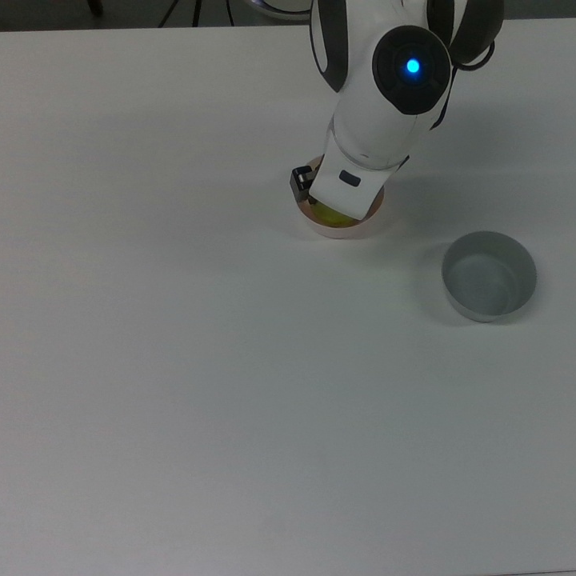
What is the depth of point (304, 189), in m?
0.816
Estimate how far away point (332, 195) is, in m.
0.716
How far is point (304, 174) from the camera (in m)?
0.817
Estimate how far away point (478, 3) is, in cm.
64.7
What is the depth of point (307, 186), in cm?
81.8
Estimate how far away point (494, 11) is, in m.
0.658
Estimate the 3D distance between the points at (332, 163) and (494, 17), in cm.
20.4
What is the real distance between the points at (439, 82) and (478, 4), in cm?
10.8
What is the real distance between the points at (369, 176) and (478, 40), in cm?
16.4
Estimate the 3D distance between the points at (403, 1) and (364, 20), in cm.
4.9
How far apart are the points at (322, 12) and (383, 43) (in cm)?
8.6
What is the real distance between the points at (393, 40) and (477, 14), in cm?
11.3
